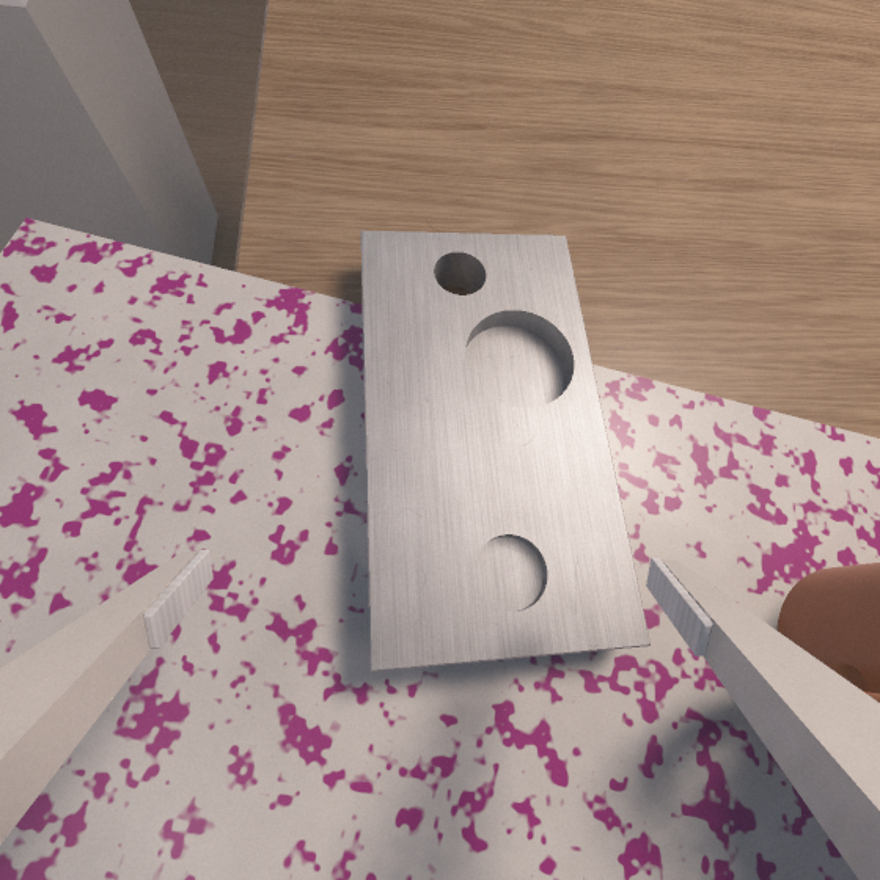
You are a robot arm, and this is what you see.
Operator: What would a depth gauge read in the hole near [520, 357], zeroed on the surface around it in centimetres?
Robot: approx. 1.1 centimeters
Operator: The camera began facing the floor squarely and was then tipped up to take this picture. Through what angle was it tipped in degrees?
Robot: approx. 21°
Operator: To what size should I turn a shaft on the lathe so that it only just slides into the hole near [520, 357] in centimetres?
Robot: approx. 4.2 centimeters
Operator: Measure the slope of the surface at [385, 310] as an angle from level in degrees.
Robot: approx. 0°
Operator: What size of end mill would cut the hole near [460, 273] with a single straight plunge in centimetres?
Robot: approx. 2.1 centimeters
